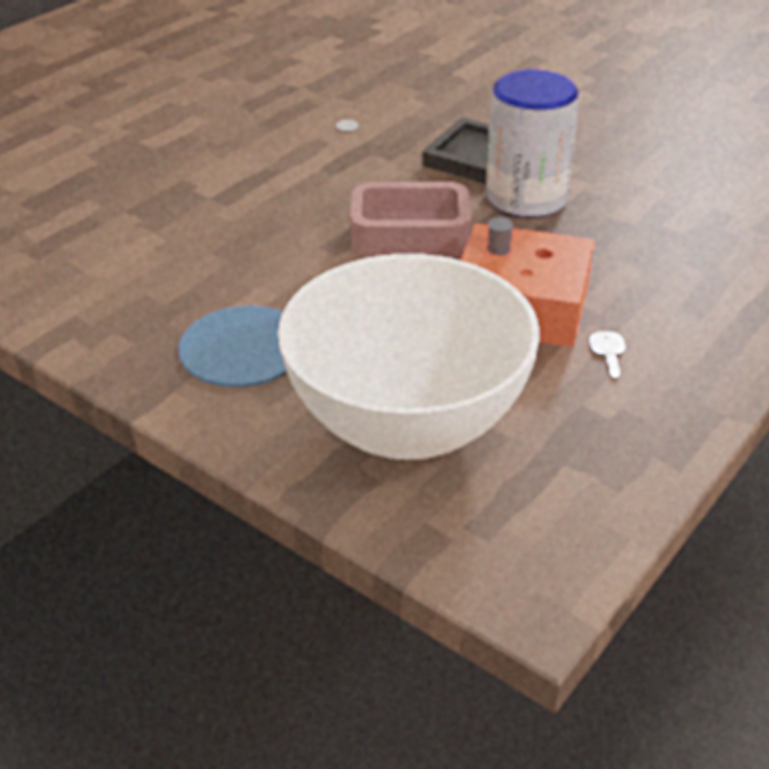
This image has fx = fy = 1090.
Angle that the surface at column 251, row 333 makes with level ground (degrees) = 0 deg
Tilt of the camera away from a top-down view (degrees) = 50 deg
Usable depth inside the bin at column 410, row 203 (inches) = 0.9 in
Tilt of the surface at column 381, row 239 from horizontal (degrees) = 90 deg
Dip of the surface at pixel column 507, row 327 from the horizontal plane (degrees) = 72 deg
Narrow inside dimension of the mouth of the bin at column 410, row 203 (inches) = 2.1 in
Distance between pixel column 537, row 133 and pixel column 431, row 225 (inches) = 4.7 in
